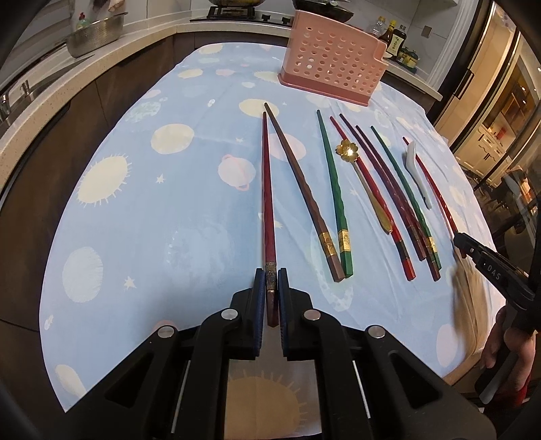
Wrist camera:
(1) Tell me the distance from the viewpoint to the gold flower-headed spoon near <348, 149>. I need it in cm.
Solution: Roughly 22.1 cm.
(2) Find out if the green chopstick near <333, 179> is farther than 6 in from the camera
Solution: Yes.
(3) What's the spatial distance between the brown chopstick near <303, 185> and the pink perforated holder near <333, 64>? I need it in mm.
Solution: Roughly 260 mm.
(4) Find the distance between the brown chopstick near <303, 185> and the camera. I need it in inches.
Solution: Roughly 7.3 in.
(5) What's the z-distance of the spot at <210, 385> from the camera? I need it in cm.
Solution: Roughly 3.9 cm.
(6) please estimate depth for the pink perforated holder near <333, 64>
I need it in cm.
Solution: Roughly 27.2 cm.
